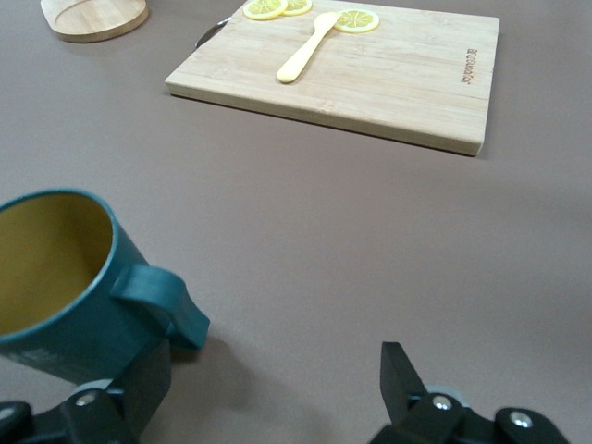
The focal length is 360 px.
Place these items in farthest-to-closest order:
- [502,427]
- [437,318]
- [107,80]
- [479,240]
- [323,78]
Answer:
1. [107,80]
2. [323,78]
3. [479,240]
4. [437,318]
5. [502,427]

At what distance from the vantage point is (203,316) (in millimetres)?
212

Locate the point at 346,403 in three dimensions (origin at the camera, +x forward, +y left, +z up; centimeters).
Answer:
(20.5, -2.7, -10.2)

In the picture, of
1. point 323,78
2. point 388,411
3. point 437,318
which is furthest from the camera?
point 323,78

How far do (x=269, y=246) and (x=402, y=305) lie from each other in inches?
4.12

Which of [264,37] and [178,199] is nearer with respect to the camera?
[178,199]

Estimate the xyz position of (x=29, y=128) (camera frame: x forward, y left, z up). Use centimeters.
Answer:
(38.0, 28.9, 10.5)

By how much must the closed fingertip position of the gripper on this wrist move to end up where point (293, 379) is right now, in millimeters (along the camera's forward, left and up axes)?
(51, -7, -30)

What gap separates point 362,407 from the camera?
8.03 inches

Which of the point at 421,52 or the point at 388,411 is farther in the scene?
the point at 421,52

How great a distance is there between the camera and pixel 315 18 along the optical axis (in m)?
0.455

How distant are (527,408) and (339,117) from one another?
265 millimetres

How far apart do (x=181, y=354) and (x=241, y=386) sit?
0.045 metres

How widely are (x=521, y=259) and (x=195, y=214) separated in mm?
250

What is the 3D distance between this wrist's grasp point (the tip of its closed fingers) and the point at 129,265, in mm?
81

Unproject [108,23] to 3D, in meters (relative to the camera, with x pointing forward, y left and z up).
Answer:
(0.497, 0.266, 0.283)

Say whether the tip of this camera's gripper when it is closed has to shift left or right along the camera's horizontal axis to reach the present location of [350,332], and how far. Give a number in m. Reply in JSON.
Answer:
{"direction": "right", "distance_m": 0.043}

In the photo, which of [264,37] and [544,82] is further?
[264,37]

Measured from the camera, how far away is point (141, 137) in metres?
0.360

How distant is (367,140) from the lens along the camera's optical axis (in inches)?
13.34

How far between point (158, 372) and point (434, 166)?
0.884 feet

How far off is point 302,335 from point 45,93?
42.0 centimetres

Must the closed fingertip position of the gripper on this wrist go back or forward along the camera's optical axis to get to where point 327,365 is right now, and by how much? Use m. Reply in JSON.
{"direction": "forward", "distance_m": 0.054}

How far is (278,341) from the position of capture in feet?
0.752

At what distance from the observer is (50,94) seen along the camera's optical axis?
0.417 meters

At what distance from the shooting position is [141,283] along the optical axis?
16.2 centimetres

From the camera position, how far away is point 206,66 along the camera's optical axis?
0.402 meters
